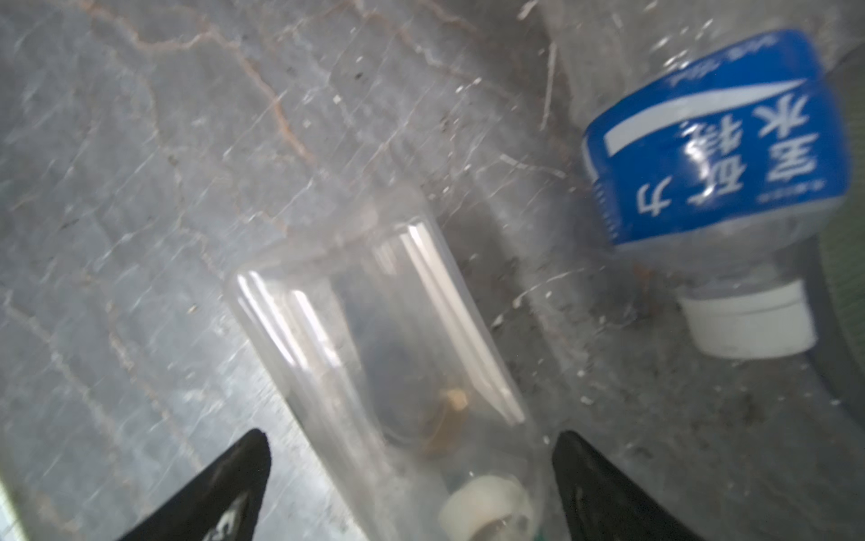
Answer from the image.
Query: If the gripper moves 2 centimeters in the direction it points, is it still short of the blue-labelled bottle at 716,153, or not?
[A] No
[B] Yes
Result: B
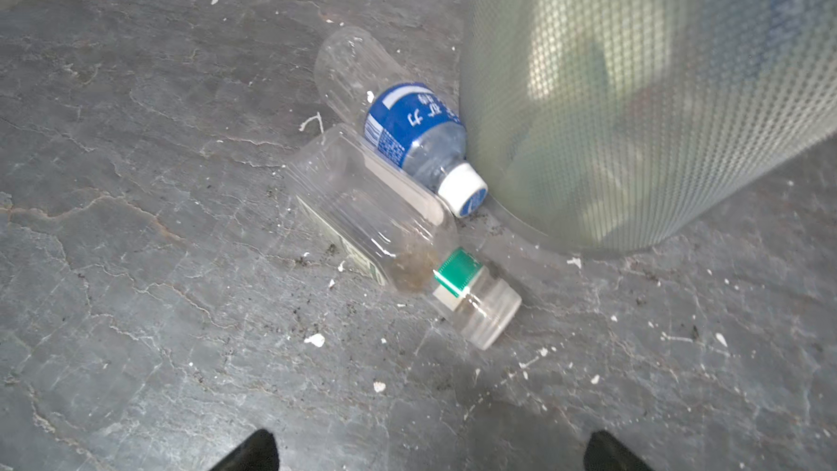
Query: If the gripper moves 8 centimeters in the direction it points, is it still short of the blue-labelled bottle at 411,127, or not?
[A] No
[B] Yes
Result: B
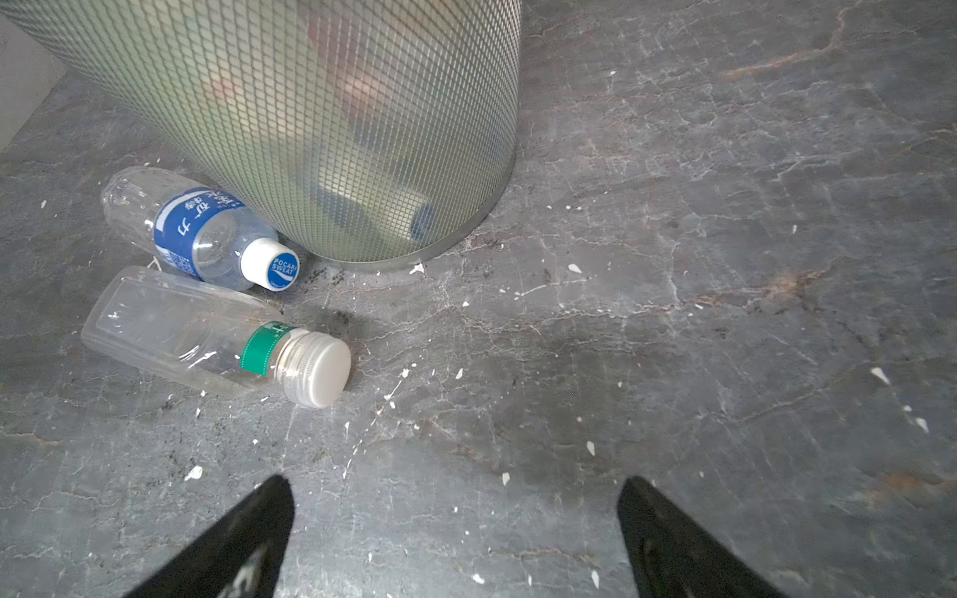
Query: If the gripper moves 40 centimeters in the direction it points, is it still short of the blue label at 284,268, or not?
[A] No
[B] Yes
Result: A
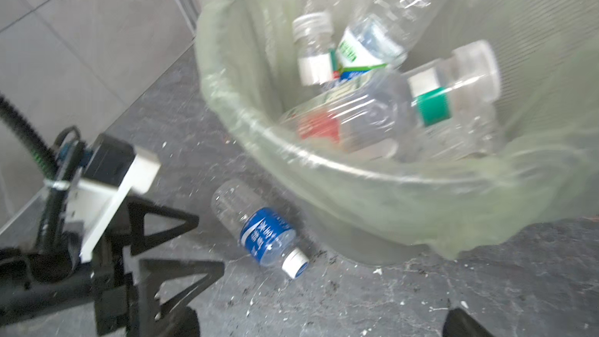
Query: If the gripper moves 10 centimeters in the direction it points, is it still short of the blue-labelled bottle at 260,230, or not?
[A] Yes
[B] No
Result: A
